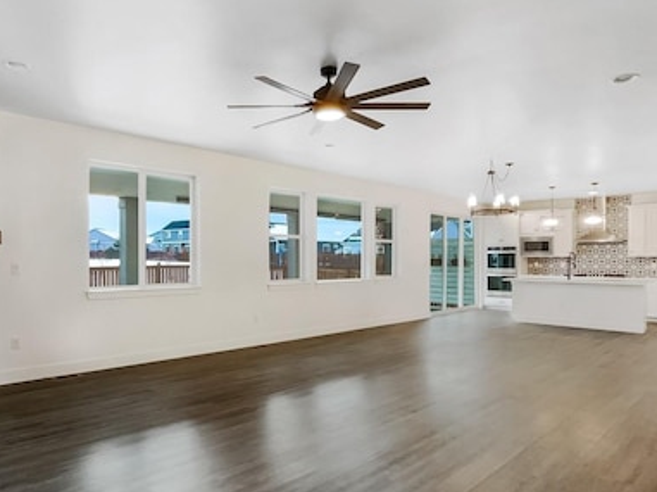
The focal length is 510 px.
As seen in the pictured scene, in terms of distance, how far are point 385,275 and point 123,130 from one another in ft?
18.5

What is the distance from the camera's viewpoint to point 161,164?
18.6 feet

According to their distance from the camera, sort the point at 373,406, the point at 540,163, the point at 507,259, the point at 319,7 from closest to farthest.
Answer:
the point at 319,7 → the point at 373,406 → the point at 540,163 → the point at 507,259

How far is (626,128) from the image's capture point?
18.6ft

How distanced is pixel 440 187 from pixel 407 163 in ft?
8.65

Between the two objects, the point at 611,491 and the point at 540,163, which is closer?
the point at 611,491

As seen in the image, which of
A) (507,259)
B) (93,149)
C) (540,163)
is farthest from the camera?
(507,259)

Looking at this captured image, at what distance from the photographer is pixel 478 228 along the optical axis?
40.5 ft

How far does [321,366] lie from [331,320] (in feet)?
8.09

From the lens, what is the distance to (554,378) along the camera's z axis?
212 inches

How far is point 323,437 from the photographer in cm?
343

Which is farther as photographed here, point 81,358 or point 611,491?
point 81,358

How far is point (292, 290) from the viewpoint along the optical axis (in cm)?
743

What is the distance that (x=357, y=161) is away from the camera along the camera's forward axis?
23.3 ft

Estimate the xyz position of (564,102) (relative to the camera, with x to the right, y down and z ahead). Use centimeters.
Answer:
(197, -122, 468)

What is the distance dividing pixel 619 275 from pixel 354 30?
32.3ft

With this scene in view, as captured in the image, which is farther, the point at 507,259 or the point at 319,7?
the point at 507,259

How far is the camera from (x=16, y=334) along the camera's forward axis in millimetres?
4424

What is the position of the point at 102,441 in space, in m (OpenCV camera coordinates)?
(-1.50, 1.29, 3.14)

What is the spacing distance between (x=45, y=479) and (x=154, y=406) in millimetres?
1381

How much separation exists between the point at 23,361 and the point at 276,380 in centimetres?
246

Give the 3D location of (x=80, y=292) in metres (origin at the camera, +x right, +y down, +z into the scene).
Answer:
(-2.58, 0.48, 4.91)

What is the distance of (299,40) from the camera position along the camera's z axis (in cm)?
315
